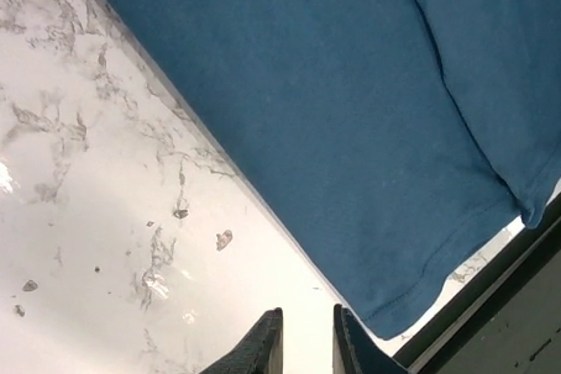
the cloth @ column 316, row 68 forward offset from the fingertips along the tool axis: 13.0cm
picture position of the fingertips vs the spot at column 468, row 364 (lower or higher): higher
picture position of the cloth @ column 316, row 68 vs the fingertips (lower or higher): higher
